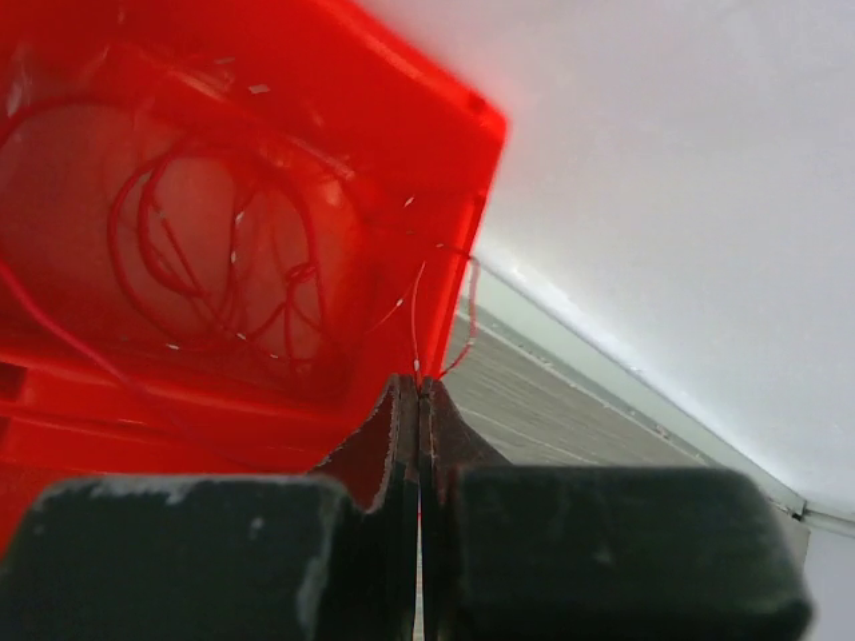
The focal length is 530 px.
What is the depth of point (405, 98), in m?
0.166
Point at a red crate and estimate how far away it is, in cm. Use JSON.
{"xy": [289, 114], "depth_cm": 19.0}
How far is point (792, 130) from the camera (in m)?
0.140
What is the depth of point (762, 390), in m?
0.343
